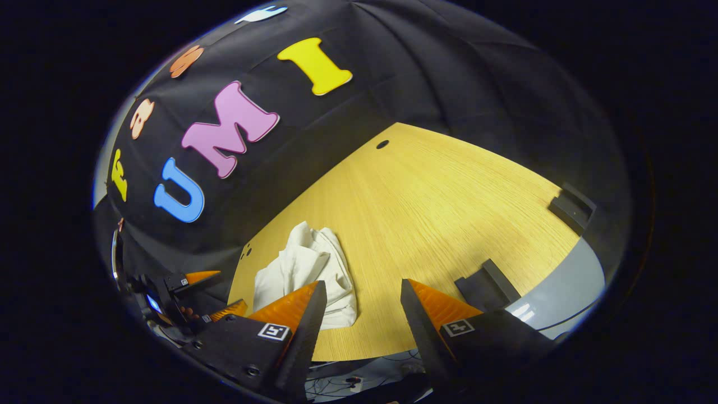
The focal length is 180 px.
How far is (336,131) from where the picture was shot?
2.101 feet

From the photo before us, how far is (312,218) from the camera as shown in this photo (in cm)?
55.2

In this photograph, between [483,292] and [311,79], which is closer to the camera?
[483,292]

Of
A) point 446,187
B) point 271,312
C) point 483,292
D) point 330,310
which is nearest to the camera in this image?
point 271,312

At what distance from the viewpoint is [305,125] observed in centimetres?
58.2

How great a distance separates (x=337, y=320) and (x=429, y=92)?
83.6cm

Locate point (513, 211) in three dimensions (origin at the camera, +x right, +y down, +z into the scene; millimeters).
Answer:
(212, 7, 179)

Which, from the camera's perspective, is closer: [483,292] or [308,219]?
[483,292]

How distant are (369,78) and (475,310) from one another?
76.5 cm

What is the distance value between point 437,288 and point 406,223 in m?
0.140

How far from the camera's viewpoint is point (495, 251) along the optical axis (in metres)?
0.168

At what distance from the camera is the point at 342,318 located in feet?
0.721

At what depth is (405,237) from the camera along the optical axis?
281 mm

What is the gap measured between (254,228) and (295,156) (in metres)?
0.498

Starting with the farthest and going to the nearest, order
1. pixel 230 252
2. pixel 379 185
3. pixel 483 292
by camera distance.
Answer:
pixel 230 252, pixel 379 185, pixel 483 292

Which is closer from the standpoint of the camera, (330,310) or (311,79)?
(330,310)

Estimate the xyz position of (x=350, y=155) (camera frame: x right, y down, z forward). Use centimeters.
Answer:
(-4.3, -24.7, 73.0)

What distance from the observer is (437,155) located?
371 mm

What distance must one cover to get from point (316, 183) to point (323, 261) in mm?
526

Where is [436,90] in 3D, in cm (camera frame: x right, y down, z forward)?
(29.6, -51.7, 50.6)

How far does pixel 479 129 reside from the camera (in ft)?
1.740

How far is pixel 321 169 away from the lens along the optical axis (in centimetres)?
74.0

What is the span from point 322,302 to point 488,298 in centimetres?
17.1
